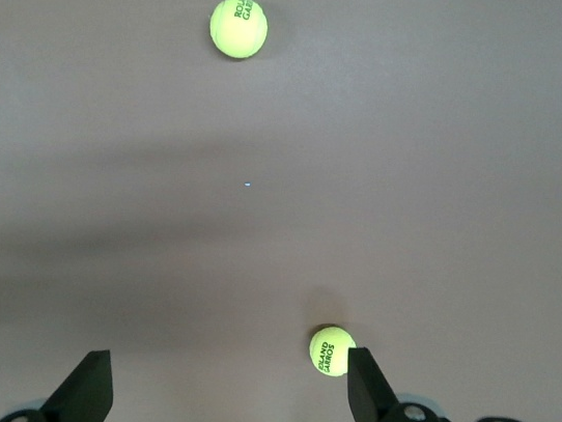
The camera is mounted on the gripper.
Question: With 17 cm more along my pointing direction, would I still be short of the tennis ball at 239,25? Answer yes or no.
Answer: Yes.

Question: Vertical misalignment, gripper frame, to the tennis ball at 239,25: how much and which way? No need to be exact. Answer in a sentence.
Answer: In the gripper frame, the vertical correction needed to align with the tennis ball at 239,25 is 23 cm up.

